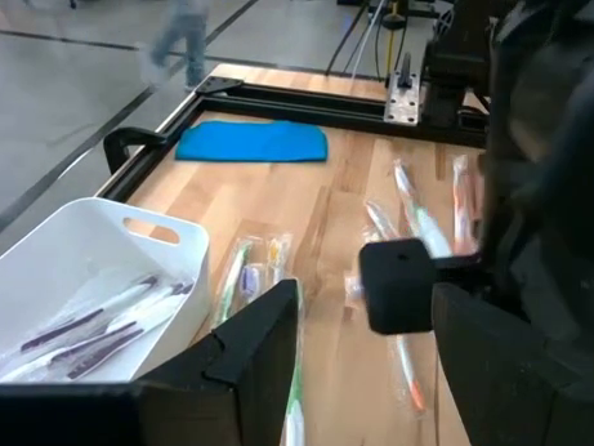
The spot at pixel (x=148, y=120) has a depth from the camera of 228.8 centimeters.
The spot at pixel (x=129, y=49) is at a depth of 295.6 centimeters.
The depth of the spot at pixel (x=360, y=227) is 46.7 centimeters.
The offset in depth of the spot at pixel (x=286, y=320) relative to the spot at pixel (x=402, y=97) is -55.8 centimeters.
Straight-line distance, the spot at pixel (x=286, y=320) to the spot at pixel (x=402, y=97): 62.2 centimeters.
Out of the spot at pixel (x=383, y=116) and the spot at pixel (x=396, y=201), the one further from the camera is the spot at pixel (x=383, y=116).
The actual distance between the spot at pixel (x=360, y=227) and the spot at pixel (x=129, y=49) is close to 302.0 centimeters.
